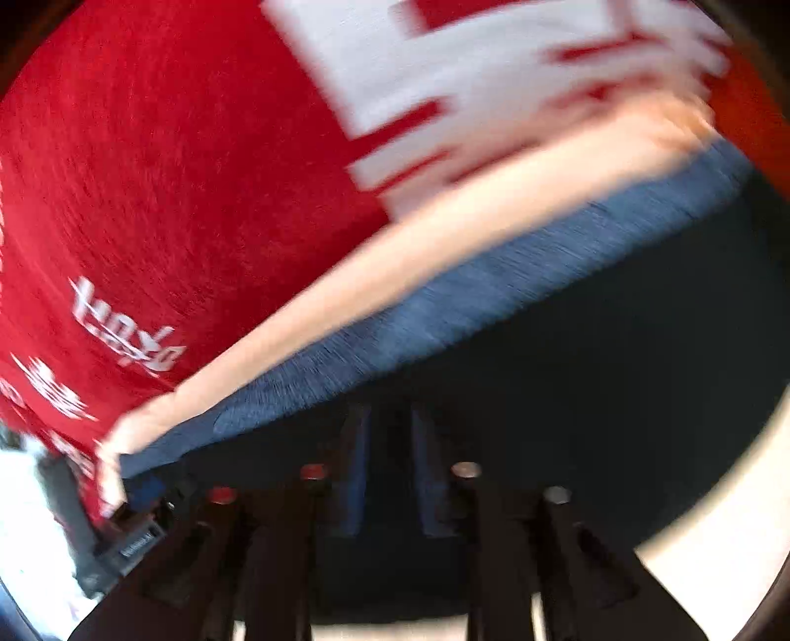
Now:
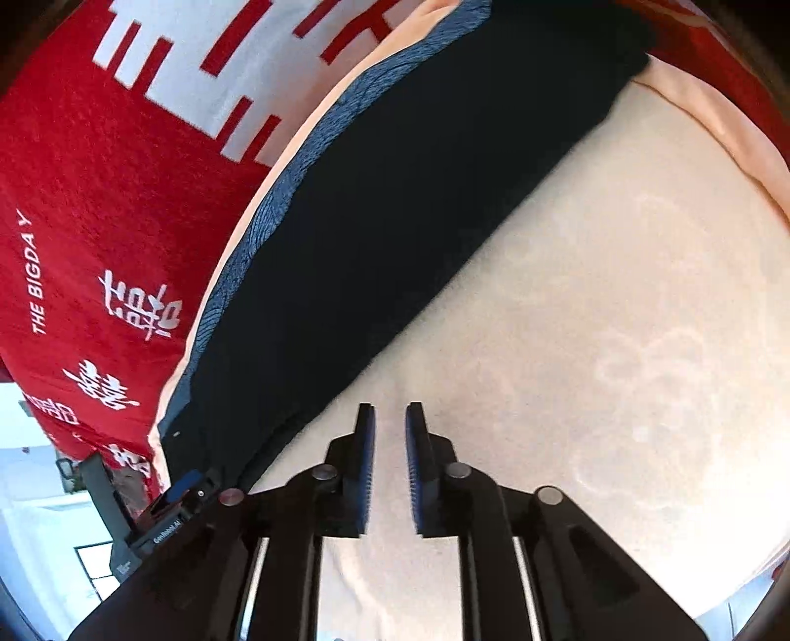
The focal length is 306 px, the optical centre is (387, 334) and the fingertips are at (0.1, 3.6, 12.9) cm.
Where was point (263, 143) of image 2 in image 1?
[410, 177]
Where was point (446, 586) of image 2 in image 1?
out of view
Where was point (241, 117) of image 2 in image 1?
[416, 126]
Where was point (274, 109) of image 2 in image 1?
[463, 140]
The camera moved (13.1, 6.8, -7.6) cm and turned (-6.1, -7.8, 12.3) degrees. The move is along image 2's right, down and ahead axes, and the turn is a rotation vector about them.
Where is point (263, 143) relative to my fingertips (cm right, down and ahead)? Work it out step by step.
Match in image 1: (410, 177)
Lens distortion: too large to triangulate
Estimated depth ≈ 23.0 cm
Right of the camera ≈ -11.8 cm
Down from the camera ≈ -18.2 cm
From the fingertips = (right, down, depth) − fingertips = (-11.8, -18.2, 23.0) − (0.1, 3.6, 12.9) = (-11.9, -21.8, 10.1) cm
Is that point where the fingertips would close? no
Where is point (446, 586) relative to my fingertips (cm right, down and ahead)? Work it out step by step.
Match in image 1: out of view, so can't triangulate
Estimated depth ≈ 13.9 cm
Right of the camera ≈ 3.7 cm
Down from the camera ≈ 15.6 cm
From the fingertips = (right, down, depth) − fingertips = (3.7, 15.6, 13.9) − (0.1, 3.6, 12.9) = (3.6, 12.0, 1.0) cm
Is that point where the fingertips would close? no
